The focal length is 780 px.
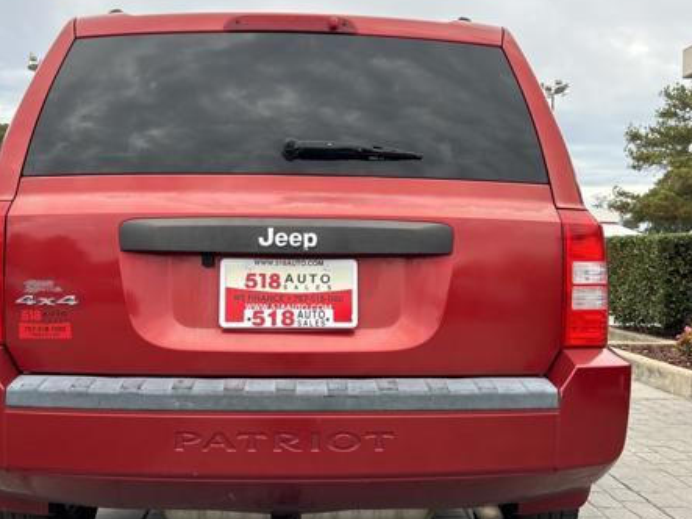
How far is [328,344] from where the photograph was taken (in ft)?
7.36

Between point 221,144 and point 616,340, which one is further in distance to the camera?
point 616,340

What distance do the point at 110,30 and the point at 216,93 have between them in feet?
1.46

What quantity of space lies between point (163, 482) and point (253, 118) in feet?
3.66

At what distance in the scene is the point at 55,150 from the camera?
7.83 feet

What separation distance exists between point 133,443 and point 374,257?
852 mm

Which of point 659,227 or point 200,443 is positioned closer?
point 200,443

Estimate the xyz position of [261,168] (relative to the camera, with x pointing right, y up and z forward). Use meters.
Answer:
(-0.26, 0.28, 2.37)

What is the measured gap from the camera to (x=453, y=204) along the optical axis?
236 centimetres

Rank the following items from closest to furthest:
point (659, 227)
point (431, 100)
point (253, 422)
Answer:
point (253, 422), point (431, 100), point (659, 227)

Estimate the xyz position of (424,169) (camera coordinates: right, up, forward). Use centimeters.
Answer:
(24, 28, 243)

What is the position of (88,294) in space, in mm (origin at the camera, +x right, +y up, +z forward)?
(-733, -100, 2207)

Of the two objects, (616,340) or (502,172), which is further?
(616,340)

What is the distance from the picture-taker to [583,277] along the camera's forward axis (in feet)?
7.74

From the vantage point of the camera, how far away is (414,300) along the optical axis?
230 centimetres

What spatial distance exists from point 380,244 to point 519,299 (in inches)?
17.3

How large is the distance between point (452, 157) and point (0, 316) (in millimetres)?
1426

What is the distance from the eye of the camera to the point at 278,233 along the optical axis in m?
2.25

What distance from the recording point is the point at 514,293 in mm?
2313

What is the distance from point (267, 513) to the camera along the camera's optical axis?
7.66ft

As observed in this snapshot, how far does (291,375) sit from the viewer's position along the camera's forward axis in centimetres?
223

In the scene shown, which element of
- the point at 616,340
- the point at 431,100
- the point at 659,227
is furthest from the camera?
the point at 659,227

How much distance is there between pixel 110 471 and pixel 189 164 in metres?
0.92
